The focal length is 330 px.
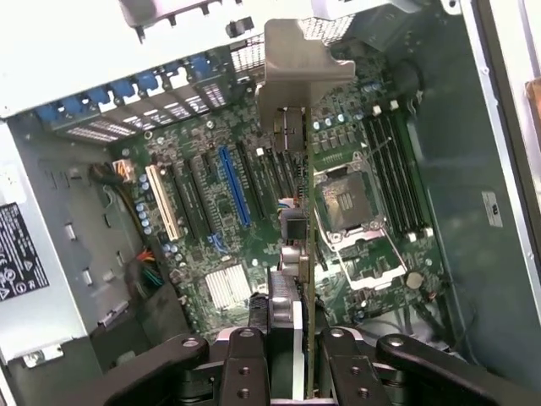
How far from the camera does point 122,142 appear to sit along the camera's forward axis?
37.2 centimetres

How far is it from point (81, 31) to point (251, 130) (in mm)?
226

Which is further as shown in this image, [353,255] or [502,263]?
[353,255]

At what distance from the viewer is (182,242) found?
382mm

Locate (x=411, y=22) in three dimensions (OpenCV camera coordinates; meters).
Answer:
(0.112, -0.146, 0.261)

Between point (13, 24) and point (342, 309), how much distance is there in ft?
1.633

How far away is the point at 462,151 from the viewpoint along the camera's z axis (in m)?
0.285

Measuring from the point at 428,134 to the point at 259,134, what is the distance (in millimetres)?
178

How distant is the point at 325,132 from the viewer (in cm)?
37.6

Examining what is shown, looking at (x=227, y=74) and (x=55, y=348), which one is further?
(x=227, y=74)

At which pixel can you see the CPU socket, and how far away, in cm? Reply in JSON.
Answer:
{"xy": [347, 202], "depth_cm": 38.2}

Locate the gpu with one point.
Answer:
(297, 254)

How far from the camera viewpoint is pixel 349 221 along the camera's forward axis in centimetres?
38.3

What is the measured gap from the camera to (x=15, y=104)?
0.222 m

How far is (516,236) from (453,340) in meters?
0.218

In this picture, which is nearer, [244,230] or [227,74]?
[227,74]

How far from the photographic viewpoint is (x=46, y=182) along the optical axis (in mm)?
251

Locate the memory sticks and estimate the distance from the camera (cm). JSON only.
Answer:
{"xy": [392, 178], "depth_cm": 38.0}

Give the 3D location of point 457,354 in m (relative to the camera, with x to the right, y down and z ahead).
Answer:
(0.213, 0.168, 0.373)

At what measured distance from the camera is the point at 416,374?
91 millimetres
